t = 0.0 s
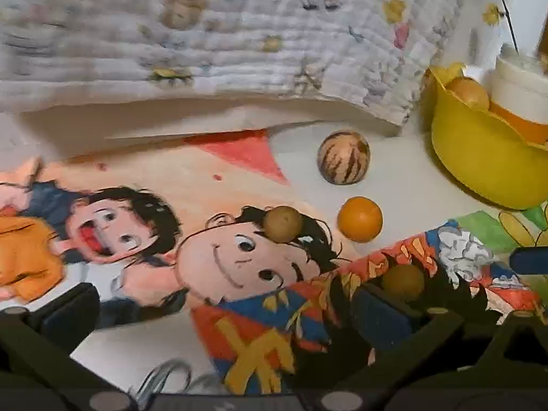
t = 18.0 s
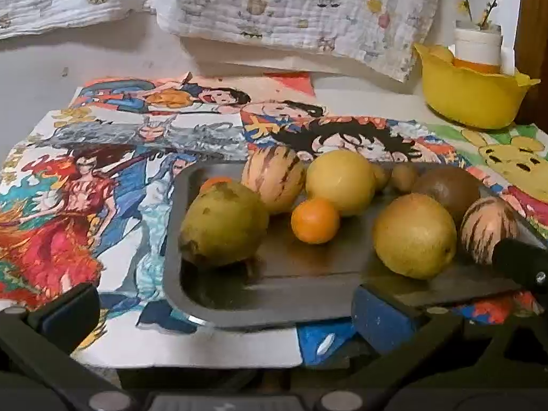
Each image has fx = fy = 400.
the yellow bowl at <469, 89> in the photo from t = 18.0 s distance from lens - 0.481 m
